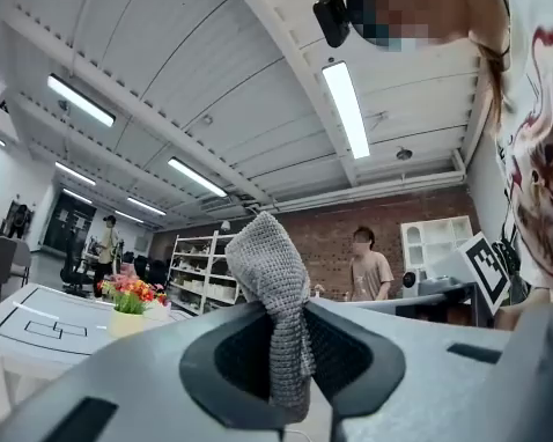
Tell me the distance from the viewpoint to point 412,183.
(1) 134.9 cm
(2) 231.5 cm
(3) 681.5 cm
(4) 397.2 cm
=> (2) 231.5 cm
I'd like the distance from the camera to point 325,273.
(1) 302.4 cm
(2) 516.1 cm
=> (1) 302.4 cm
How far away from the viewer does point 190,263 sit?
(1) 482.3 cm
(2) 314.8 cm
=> (1) 482.3 cm
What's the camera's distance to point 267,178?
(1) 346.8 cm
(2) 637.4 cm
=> (1) 346.8 cm
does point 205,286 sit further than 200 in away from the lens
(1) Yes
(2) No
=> (2) No
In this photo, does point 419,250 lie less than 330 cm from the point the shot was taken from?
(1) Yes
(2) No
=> (1) Yes
